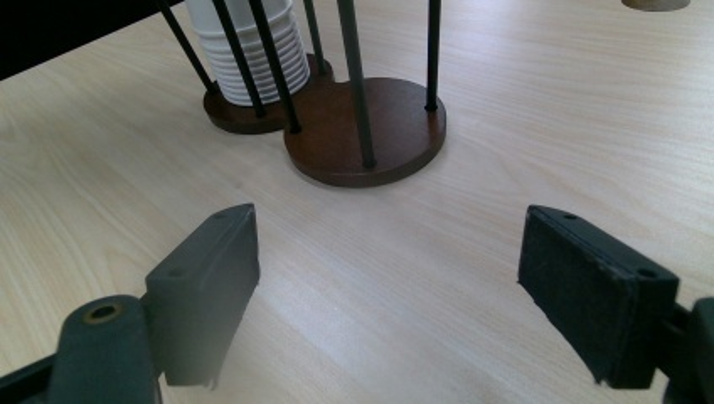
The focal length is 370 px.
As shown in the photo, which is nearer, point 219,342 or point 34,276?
point 219,342

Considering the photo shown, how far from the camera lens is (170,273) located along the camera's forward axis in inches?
2.54

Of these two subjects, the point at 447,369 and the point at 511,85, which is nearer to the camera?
the point at 447,369

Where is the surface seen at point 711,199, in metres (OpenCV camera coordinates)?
(0.170, -0.001, 0.174)

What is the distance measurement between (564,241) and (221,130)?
10.13 inches

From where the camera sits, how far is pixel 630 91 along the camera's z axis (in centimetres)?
23.9

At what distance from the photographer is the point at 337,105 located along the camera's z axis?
25.8cm

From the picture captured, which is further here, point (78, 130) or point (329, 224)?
point (78, 130)

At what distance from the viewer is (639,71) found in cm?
25.3

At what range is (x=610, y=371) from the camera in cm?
6.8

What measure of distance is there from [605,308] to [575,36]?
12.18 inches

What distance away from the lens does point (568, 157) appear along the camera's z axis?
207 millimetres

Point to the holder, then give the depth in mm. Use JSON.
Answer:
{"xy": [362, 127], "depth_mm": 188}

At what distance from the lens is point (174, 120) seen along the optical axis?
301mm

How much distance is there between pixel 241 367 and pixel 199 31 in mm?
209

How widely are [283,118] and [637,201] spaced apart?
0.21 metres

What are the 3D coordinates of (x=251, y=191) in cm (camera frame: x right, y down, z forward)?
(-6.5, -0.6, 22.7)

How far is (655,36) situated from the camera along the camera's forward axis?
280 millimetres

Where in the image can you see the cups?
[255, 41]
